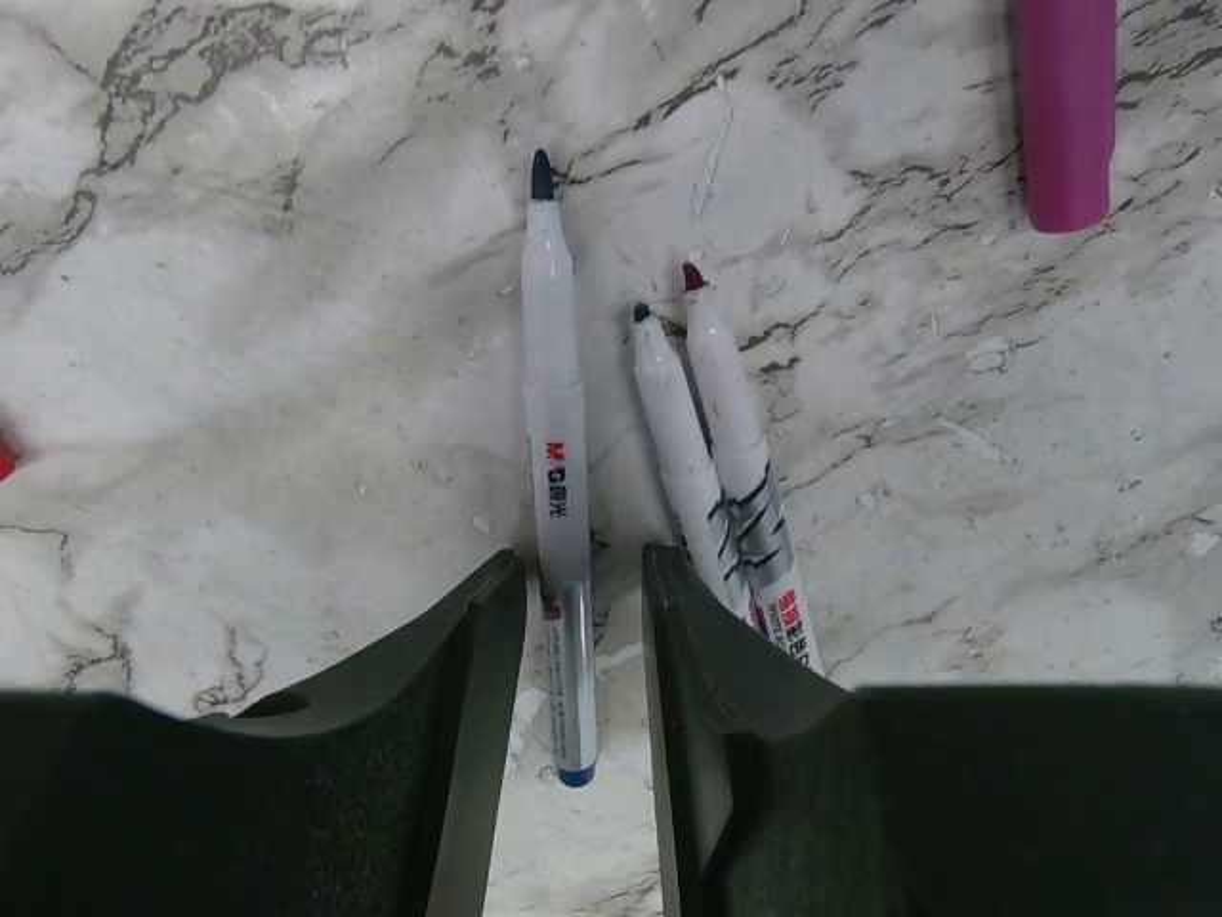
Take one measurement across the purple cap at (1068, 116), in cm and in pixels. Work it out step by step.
True size ≈ 1.2 cm
Opposite edges: (1022, 116), (1114, 116)
Size in pixels = 1114 − 1022 = 92 px
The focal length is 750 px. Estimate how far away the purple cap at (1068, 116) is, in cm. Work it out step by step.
Depth = focal length × true size / size in pixels = 750 × 1.2 / 92 = 9.8 cm
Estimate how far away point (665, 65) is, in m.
0.11
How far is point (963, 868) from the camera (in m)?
0.03
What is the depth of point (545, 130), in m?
0.11
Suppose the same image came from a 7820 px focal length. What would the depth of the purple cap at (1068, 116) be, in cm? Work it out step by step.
Depth = focal length × true size / size in pixels = 7820 × 1.2 / 92 = 102.0 cm
